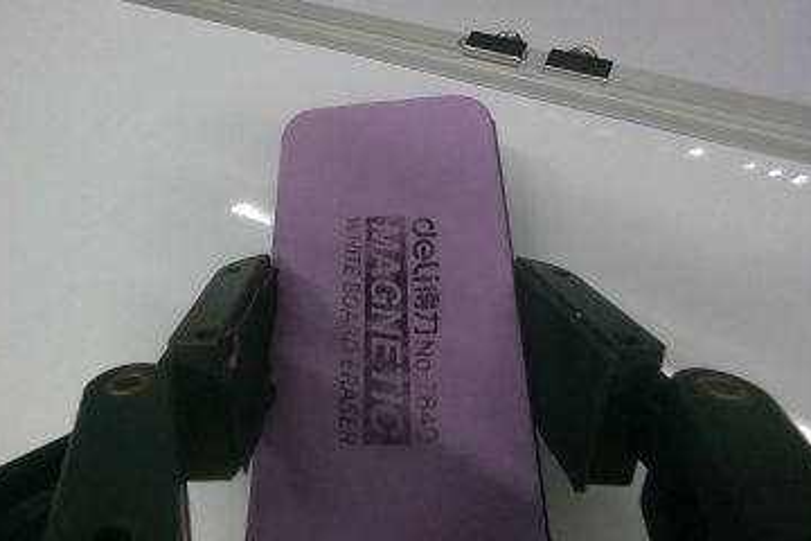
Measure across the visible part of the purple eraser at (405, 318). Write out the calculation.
Physical span ≈ 4.2 cm
Opposite edges: (278, 318), (517, 318)
Apparent span = 517 - 278 = 239 px
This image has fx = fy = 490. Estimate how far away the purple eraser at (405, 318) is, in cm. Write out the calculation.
Distance from the camera = focal length · physical span / apparent span = 490 · 4.2 / 239 = 8.6 cm
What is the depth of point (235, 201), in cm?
14.7
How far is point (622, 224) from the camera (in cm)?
12.6
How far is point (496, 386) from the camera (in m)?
0.080
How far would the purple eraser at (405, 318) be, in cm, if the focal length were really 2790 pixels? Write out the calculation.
Distance from the camera = focal length · physical span / apparent span = 2790 · 4.2 / 239 = 49.0 cm
